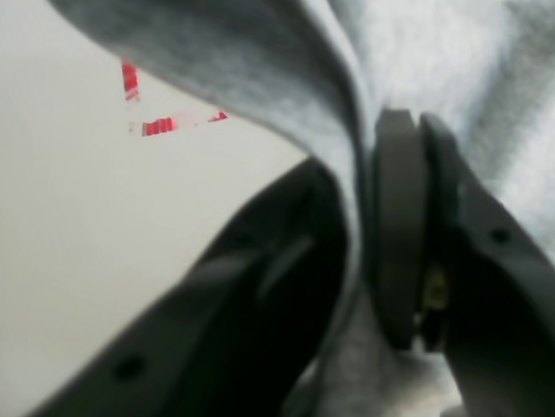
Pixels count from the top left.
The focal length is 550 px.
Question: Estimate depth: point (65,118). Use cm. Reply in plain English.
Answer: Point (65,118) appears at a camera distance of 39.5 centimetres.

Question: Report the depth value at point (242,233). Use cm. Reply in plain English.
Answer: The range from the camera to point (242,233) is 9.0 centimetres.

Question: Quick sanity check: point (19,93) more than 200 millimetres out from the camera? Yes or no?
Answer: Yes.

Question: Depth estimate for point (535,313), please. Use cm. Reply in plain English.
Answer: Relative to the camera, point (535,313) sits at a depth of 6.5 centimetres.

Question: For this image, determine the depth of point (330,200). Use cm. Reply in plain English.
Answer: Point (330,200) appears at a camera distance of 9.7 centimetres.

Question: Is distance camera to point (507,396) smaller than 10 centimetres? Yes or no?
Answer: Yes.

